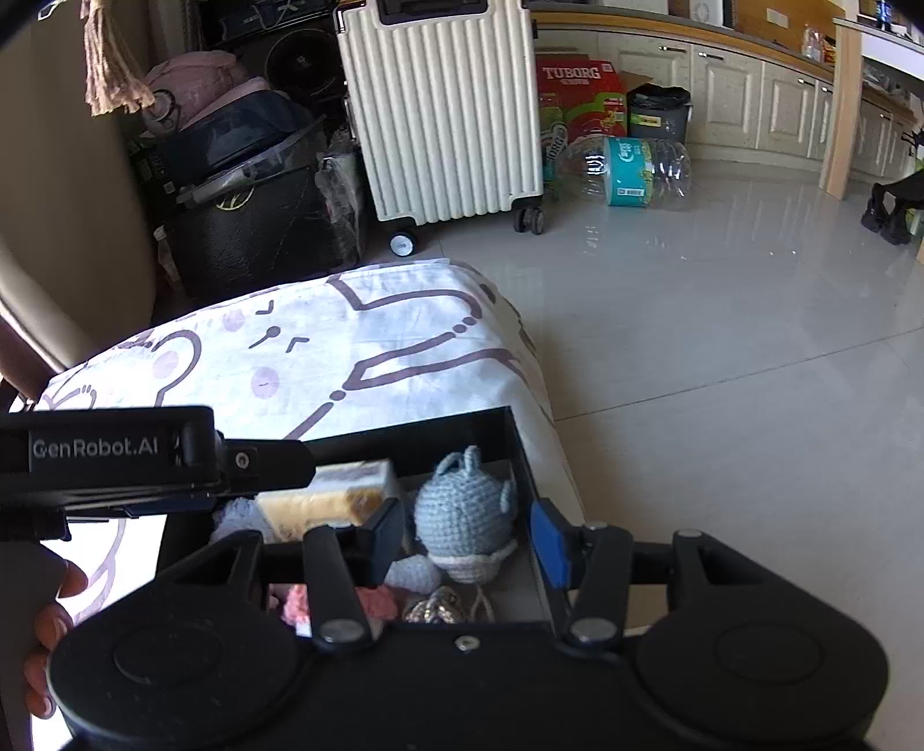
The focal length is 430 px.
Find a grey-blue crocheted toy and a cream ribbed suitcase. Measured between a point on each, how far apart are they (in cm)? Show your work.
Grey-blue crocheted toy: at (463, 509), depth ≈ 19.8 cm
Cream ribbed suitcase: at (440, 77), depth ≈ 60.7 cm
Gap across the image ≈ 62.9 cm
Depth gap = 60.7 - 19.8 = 40.9 cm
Distance = √(gap across the image² + depth gap²) = √(62.9² + 40.9²) = 75.0 cm
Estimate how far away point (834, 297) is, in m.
0.638
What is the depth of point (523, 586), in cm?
21.7
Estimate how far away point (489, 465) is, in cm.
24.4
